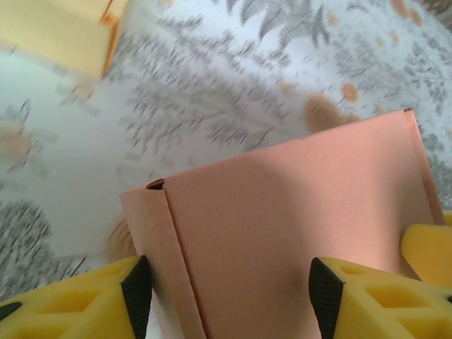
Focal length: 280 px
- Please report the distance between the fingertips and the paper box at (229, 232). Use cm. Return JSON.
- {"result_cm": 1.6}
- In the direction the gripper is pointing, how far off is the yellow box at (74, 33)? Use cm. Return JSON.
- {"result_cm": 6.4}
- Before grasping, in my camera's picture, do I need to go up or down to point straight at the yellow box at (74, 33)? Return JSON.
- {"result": "up"}
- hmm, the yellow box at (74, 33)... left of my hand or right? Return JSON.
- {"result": "left"}
